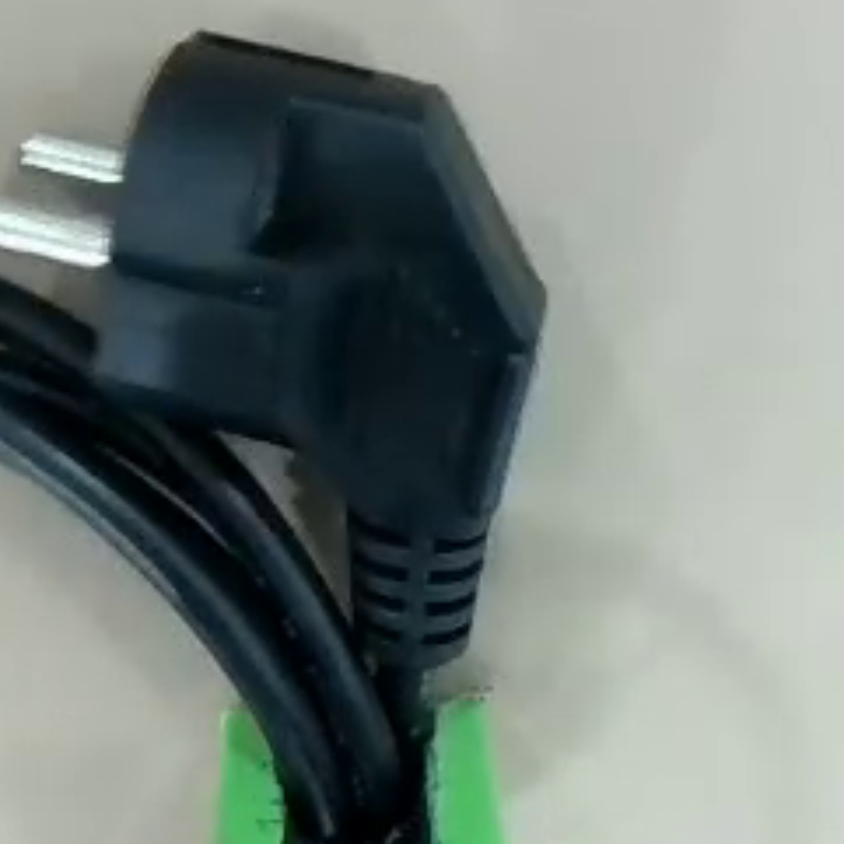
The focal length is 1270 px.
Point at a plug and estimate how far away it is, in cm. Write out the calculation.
Location: (323, 295)
Endpoints: (206, 422), (476, 152)
Size in the image = sqrt((476 - 206)**2 + (422 - 152)**2) = 382 px
Actual size ~ 3.4 cm
Distance from the camera = focal length * actual size / size in the image = 1270 * 3.4 / 382 = 11.3 cm
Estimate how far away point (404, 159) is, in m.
0.104
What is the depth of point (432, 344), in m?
0.111
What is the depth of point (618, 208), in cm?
13.2
